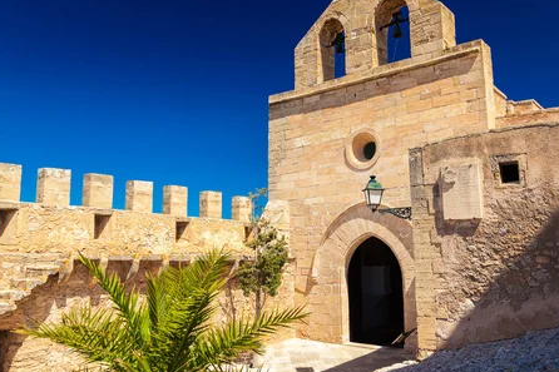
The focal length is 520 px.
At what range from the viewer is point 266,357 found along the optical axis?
394 inches

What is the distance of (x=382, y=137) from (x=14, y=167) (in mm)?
6487

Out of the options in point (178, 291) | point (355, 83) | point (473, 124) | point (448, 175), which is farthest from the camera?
point (355, 83)

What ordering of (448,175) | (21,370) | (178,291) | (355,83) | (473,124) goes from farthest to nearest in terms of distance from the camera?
(355,83) > (473,124) > (21,370) > (448,175) > (178,291)

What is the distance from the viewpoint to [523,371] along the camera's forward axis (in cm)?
478

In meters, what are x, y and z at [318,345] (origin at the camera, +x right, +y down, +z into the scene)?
(0.83, 3.29, 10.87)

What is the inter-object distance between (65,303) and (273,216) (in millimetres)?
4634

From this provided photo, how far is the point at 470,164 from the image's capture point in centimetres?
636

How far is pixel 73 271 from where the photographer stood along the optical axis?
27.5ft

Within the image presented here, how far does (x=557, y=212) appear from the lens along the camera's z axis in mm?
5713

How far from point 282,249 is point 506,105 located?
218 inches

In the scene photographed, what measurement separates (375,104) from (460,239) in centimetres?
471

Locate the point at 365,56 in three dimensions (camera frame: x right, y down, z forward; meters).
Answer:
(1.81, -2.72, 10.81)

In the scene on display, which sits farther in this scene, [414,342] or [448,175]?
[414,342]

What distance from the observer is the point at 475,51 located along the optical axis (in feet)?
29.7

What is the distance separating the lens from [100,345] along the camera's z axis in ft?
17.0

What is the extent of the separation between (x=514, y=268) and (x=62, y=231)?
6.75 m

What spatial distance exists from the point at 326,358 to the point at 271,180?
423 centimetres

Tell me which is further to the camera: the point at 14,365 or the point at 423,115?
the point at 423,115

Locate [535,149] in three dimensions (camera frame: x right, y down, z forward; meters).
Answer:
(2.99, -0.42, 5.92)

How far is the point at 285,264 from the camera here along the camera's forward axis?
11403mm

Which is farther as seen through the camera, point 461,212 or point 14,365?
point 14,365

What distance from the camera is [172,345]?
5.12 m
